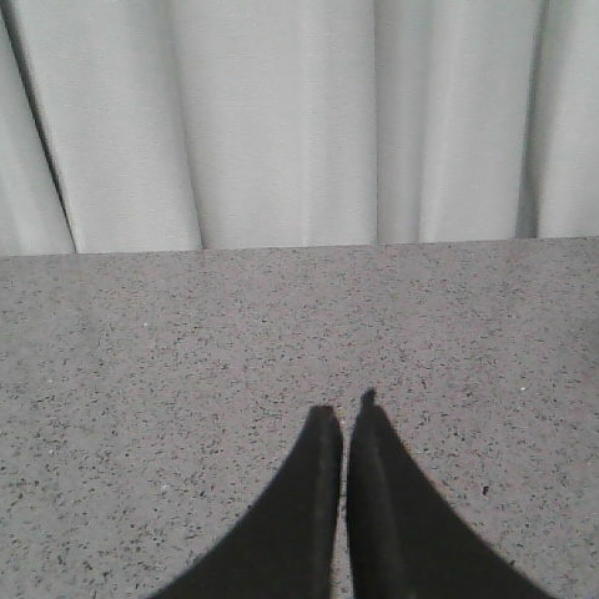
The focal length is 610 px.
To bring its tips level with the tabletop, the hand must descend 18.7 centimeters.
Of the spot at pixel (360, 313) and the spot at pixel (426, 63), the spot at pixel (360, 313) is lower.
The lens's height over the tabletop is 27.7 centimeters.
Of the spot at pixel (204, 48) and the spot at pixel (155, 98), the spot at pixel (204, 48) is higher.
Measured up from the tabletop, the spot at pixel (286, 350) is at 0.0 centimeters.
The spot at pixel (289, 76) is 14.6 centimeters above the tabletop.
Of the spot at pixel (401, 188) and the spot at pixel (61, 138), the spot at pixel (401, 188) is lower.
